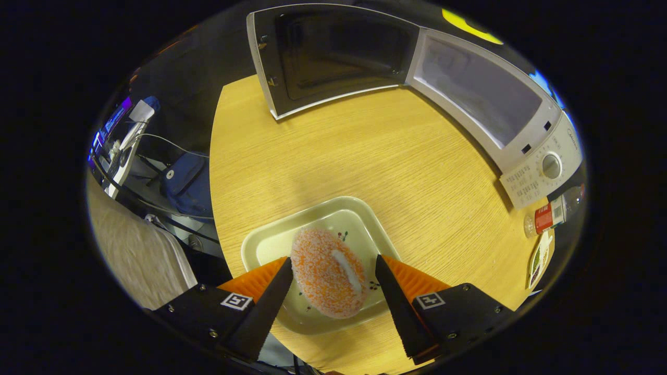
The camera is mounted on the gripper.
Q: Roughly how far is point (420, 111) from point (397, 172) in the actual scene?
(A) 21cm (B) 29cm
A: A
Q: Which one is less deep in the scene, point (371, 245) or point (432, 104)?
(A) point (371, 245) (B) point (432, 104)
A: A
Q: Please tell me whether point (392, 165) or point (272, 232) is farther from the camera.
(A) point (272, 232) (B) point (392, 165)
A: B
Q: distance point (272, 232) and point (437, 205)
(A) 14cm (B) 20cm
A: B
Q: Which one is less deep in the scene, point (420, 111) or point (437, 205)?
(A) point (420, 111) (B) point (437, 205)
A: B
